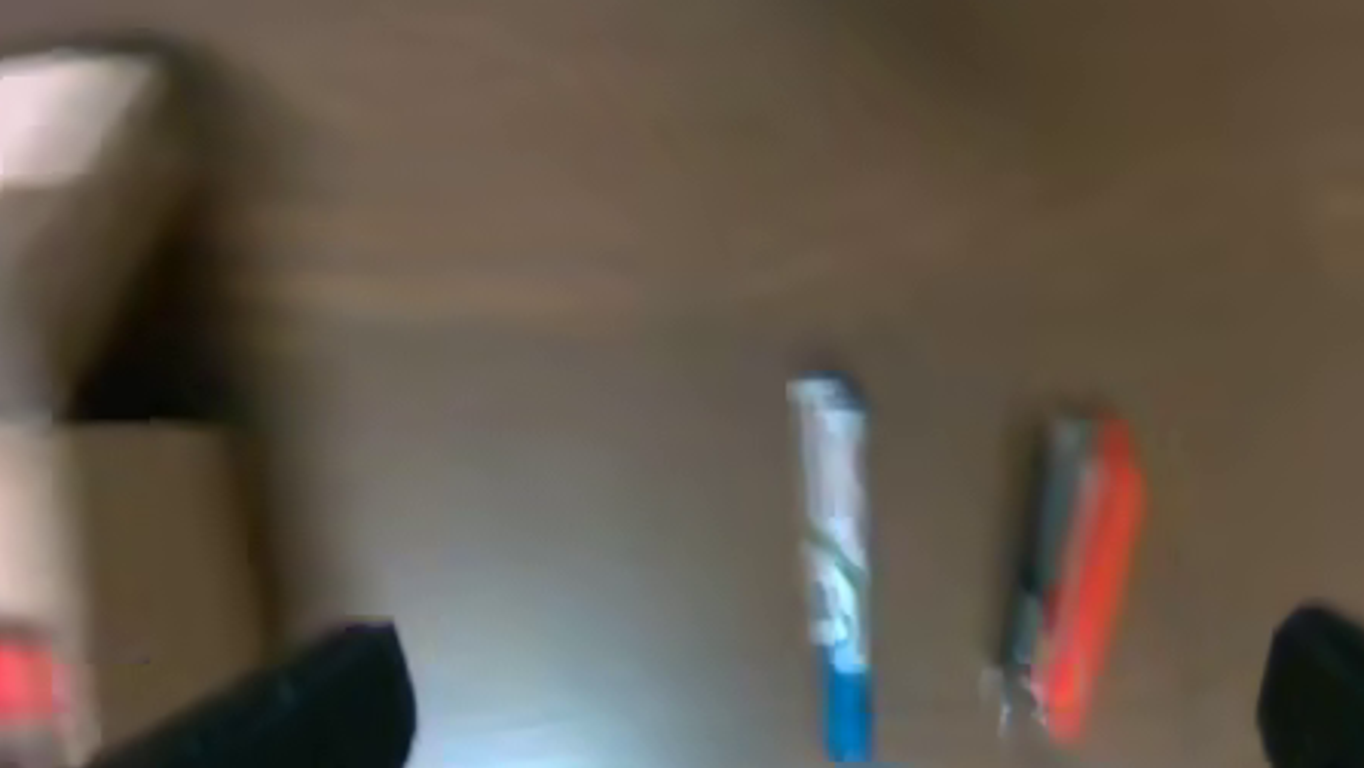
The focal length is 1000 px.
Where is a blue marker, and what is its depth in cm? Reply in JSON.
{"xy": [836, 558], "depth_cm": 37.0}
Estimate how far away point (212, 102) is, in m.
0.359
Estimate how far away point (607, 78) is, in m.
0.377
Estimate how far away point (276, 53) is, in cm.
36.3
